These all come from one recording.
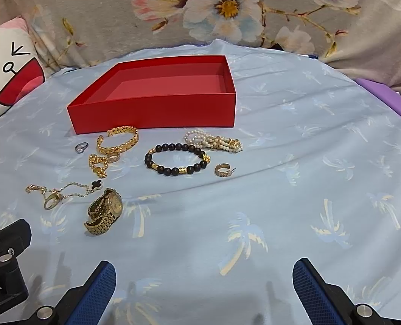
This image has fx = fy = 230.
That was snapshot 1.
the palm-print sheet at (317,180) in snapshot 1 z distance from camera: 23.1 cm
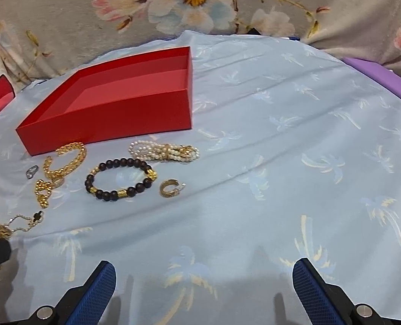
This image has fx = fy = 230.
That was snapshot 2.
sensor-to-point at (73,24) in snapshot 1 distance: 55.8 cm
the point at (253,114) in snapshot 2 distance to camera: 28.7 cm
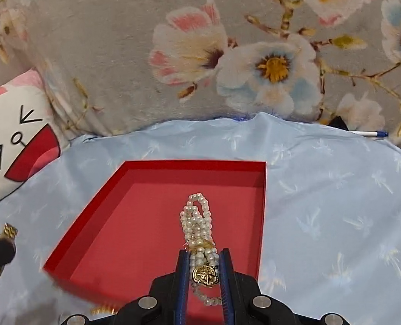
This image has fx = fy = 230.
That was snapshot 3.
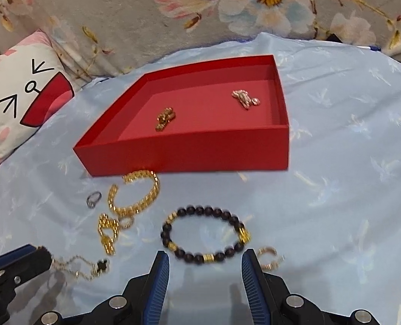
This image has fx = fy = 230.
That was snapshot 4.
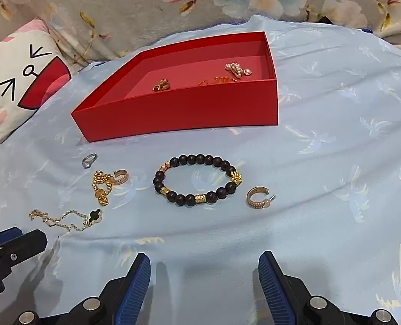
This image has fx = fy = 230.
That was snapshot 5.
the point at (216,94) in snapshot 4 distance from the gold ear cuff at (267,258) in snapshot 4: 29.3 cm
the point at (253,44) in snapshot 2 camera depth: 48.7 cm
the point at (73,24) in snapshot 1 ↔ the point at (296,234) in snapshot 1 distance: 78.6 cm
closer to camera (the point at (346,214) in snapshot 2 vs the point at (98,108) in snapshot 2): The point at (346,214) in snapshot 2
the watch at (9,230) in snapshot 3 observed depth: 12.6 cm
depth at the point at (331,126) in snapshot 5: 20.9 cm
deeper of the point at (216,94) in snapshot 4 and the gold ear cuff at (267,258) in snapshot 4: The point at (216,94) in snapshot 4
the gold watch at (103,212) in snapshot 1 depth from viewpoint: 19.0 cm
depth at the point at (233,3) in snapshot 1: 54.0 cm
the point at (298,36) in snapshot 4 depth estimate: 49.4 cm
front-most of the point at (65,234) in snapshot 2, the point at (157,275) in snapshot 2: The point at (157,275) in snapshot 2
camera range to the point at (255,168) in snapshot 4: 22.2 cm
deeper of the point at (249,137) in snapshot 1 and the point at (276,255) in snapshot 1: The point at (249,137) in snapshot 1
